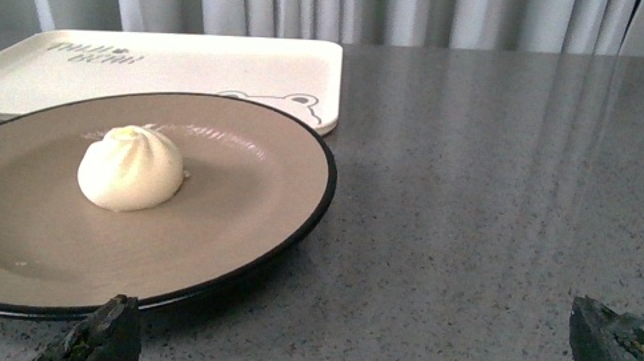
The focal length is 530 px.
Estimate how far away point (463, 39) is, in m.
0.715
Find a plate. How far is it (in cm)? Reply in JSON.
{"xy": [6, 255], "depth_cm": 25.8}
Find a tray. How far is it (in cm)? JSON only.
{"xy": [140, 73], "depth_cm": 58.1}
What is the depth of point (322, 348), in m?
0.243
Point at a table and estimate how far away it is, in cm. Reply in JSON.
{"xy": [500, 200], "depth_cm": 36.5}
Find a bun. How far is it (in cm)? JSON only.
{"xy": [132, 167], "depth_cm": 28.6}
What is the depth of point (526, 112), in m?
0.512
